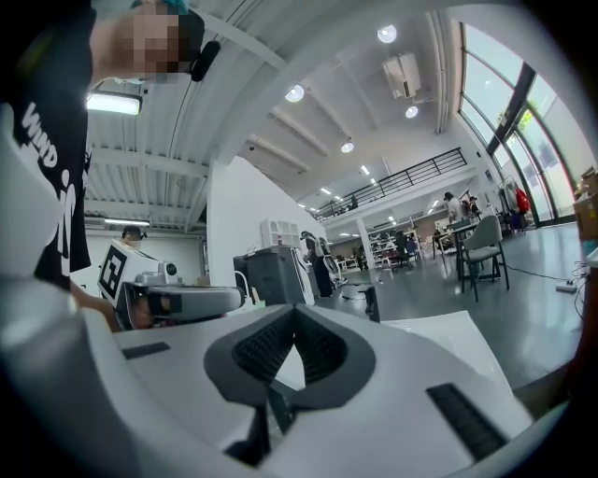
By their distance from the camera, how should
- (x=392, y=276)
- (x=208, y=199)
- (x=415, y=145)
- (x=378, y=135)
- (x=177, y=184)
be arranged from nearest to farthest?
(x=208, y=199)
(x=177, y=184)
(x=392, y=276)
(x=415, y=145)
(x=378, y=135)

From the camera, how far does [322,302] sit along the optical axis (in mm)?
2631

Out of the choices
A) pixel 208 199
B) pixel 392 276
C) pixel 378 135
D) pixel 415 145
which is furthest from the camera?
pixel 378 135

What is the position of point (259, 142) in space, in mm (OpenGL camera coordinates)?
(-1620, 3949, -5101)

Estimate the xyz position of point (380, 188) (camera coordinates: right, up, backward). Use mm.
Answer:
(3605, 2157, -5479)

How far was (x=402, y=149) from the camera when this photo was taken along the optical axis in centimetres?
466.5

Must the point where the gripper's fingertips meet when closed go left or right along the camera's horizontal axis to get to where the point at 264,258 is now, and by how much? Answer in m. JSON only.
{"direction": "left", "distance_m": 0.368}

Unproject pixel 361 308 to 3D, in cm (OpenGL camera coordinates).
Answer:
(93.9, -106.8, -187.7)

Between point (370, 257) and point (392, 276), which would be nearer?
point (392, 276)

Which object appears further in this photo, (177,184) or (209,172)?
(177,184)

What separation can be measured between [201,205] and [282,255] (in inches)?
92.64

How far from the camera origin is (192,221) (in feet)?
10.57

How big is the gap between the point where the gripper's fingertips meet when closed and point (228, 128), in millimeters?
2153

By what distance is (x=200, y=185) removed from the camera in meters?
2.11

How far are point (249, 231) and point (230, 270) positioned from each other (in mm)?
1494

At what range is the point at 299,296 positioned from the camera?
1.56 metres

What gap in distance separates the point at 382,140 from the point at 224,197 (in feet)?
22.69

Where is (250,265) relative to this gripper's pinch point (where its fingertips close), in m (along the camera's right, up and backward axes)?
(-0.560, -0.286, -1.513)

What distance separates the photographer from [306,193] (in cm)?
778.9

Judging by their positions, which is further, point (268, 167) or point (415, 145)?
point (268, 167)

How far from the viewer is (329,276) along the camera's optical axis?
119.62 inches

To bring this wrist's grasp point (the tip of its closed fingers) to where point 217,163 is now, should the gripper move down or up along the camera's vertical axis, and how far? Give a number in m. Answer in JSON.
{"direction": "up", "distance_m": 1.086}

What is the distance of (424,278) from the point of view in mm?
2210

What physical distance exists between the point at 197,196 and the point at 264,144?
14.315 feet

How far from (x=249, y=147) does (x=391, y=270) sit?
7.16 m

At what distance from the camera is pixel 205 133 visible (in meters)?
1.43

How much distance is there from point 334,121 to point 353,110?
0.92 m
